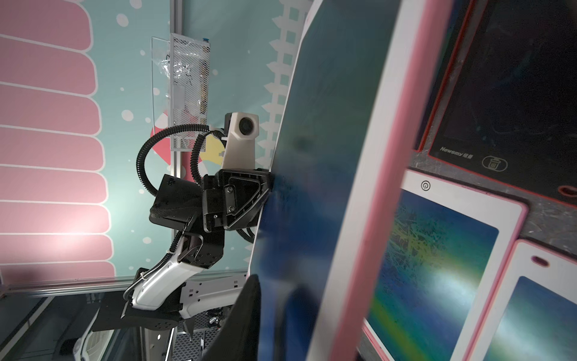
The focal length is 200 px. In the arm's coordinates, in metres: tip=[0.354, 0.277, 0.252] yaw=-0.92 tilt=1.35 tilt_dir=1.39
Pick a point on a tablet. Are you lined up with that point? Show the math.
Tablet: pixel (455, 224)
Going straight down, the gripper lands at: (285, 290)
Gap right in the picture ≈ -0.065 m (measured in the arm's xy plane; from this camera angle, the point appears right of the landing spot)
Gap up in the picture ≈ 0.046 m
Picture right, in the arm's axes = (cos(yaw), sin(yaw)) = (cos(-0.92), sin(-0.92)) = (0.606, -0.796)
Picture up, in the arm's axes = (-sin(yaw), cos(yaw)) = (0.796, 0.606)
Move = gap right × picture right + gap up × picture up = -0.065 × (0.606, -0.796) + 0.046 × (0.796, 0.606) = (-0.003, 0.080) m
New position = tip + move = (0.354, 0.277) + (-0.003, 0.080) = (0.351, 0.357) m
Length of the move = √((-0.003)² + 0.080²) = 0.080 m
Lined up (within 0.02 m)? 0.080 ≥ 0.02, so no
